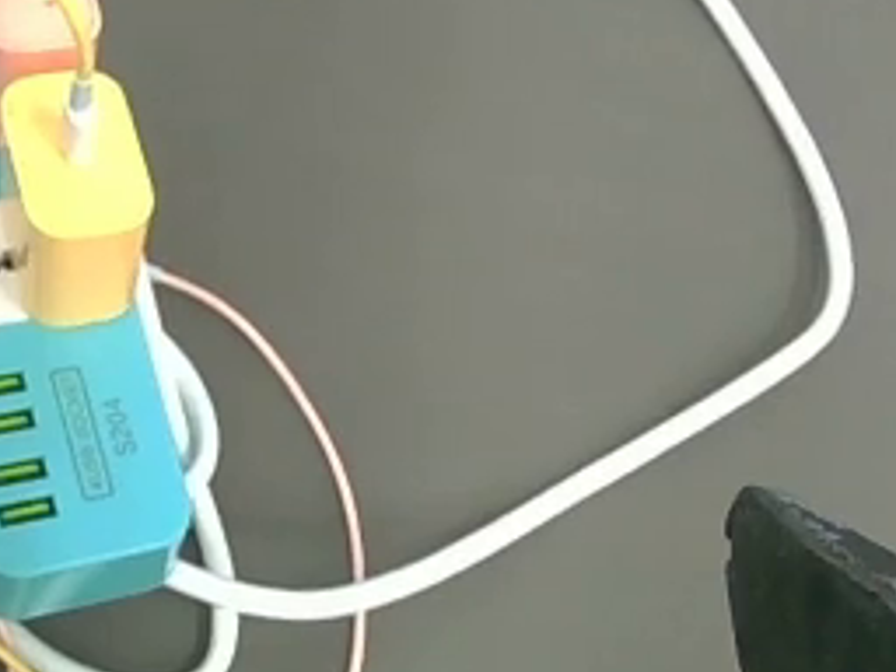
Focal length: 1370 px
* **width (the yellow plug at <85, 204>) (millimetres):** 28
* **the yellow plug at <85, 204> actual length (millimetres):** 56
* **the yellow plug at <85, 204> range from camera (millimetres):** 290
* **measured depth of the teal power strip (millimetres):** 312
